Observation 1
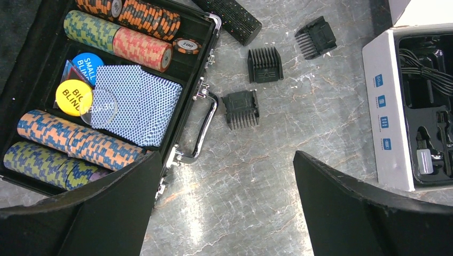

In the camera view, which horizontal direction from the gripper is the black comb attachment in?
right
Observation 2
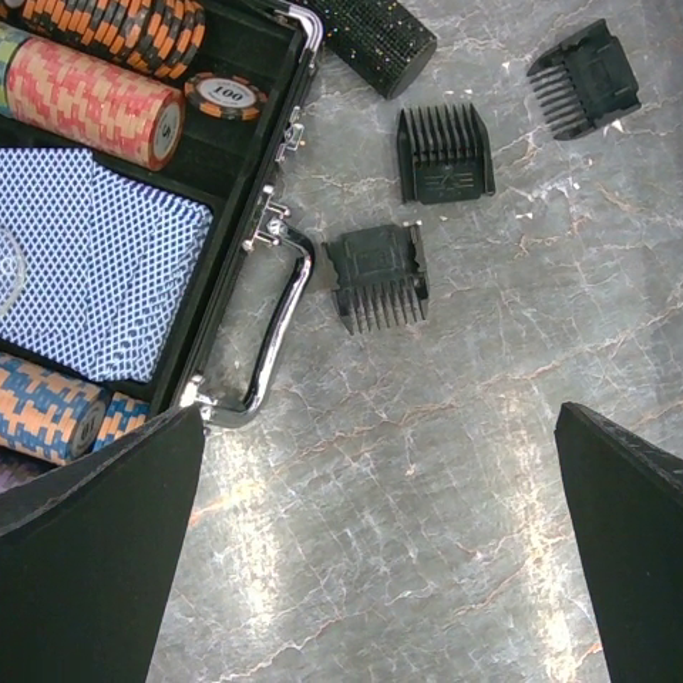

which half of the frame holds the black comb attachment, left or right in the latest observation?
right
